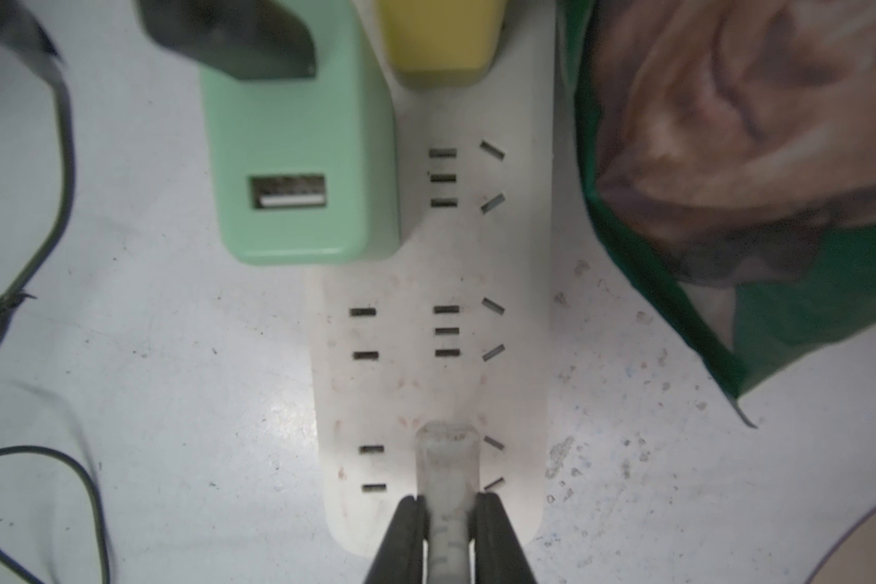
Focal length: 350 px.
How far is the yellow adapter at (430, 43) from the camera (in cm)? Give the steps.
True size ≈ 2.7 cm
Edges: (383, 43), (498, 43)
Apparent size = 498 - 383 = 115 px
Depth = focal length * true size / apparent size = 350 * 2.7 / 115 = 8.2 cm
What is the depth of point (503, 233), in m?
0.103
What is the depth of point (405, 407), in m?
0.111
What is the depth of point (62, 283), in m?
0.131
